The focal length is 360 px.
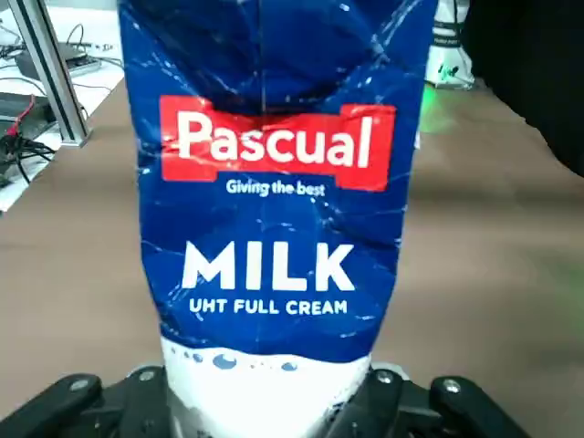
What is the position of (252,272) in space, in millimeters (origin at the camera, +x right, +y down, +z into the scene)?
(-9, 11, 78)

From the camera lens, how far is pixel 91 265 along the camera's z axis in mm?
527

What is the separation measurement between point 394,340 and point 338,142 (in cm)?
45.3

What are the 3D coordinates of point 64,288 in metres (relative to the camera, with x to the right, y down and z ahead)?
(-0.322, 0.091, 0.494)

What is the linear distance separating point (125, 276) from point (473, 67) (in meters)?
1.244

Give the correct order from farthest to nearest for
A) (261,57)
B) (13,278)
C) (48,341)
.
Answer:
(13,278)
(48,341)
(261,57)

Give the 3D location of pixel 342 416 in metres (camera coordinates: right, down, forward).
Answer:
(0.011, 0.043, 0.079)

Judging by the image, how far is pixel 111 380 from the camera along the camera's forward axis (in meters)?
0.406

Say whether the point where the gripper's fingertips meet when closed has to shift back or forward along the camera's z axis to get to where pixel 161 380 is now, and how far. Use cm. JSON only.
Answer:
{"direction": "back", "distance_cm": 5.4}

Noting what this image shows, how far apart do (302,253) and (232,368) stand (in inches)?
1.29

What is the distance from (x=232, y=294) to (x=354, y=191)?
35 millimetres

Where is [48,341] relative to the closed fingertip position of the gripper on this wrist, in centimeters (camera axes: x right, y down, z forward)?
(-29.6, 9.6, 27.9)

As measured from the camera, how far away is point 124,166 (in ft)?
2.350

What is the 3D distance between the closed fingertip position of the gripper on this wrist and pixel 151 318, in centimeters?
36.9

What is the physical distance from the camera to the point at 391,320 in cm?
49.5

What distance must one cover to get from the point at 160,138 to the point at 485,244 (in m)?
0.665

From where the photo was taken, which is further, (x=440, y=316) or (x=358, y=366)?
(x=440, y=316)

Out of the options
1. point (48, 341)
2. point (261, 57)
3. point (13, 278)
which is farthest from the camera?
point (13, 278)

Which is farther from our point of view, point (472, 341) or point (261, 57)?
point (472, 341)

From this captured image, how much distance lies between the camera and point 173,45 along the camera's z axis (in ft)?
0.220

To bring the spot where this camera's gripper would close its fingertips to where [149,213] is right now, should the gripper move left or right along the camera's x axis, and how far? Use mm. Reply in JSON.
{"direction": "left", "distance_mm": 23}

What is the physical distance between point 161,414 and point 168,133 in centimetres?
6.3

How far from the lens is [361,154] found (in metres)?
0.074

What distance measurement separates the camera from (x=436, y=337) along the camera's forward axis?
18.92 inches

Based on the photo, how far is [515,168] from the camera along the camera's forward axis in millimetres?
824

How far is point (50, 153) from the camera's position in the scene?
0.728 meters
